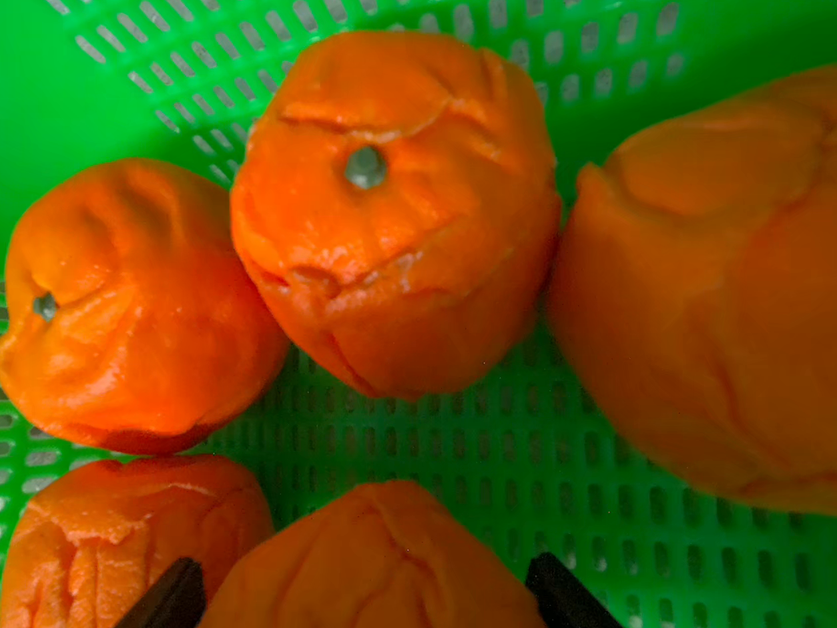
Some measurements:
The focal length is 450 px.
How do I get my jaws over to the green basket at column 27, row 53? Need all three directions.
Answer: 86 mm left; 94 mm up; 70 mm forward.
How do I get my jaws over to the orange at column 396, row 201? Need all three directions.
Answer: 6 mm right; 71 mm up; 13 mm forward.
